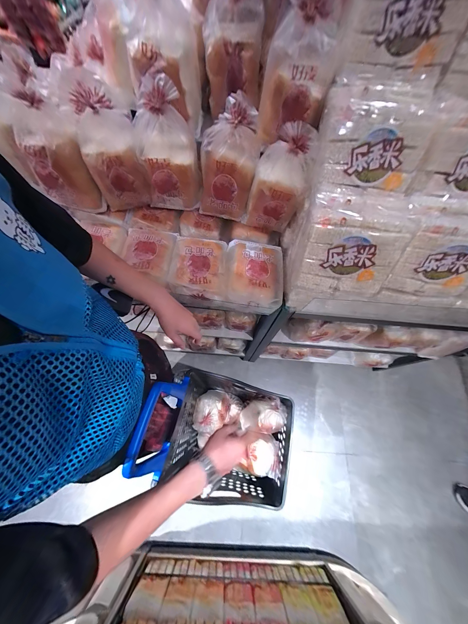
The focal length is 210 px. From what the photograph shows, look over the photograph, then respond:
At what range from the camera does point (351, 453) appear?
1.22 m

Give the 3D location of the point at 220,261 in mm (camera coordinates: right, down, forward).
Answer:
(-38, -144, 606)

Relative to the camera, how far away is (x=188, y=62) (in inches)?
18.71

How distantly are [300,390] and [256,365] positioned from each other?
32.0cm

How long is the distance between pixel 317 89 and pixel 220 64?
0.766 feet

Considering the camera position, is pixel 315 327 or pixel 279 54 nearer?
pixel 279 54

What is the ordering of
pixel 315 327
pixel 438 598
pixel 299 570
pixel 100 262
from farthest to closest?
pixel 438 598 > pixel 299 570 > pixel 315 327 > pixel 100 262

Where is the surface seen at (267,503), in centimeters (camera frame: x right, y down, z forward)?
(11.6, 66.0, 72.9)

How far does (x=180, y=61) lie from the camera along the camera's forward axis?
17.84 inches

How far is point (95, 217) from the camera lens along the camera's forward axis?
2.032 ft

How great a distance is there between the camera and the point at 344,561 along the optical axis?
1006 millimetres

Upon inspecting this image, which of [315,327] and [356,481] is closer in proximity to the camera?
[315,327]

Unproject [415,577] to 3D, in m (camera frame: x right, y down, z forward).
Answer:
(0.880, 1.282, 1.022)

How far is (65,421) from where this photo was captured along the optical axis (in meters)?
0.24

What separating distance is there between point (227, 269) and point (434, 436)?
1692mm

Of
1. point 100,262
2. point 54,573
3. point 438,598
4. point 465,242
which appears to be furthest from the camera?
point 438,598

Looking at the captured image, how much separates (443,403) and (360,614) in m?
1.27

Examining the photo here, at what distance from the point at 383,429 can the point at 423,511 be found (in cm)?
41.6

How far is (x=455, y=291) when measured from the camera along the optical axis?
21.53 inches

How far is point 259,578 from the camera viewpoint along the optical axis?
851mm

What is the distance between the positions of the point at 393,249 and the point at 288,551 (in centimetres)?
139.6

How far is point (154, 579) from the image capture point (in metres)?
0.81

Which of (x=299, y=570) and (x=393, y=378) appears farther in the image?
(x=393, y=378)
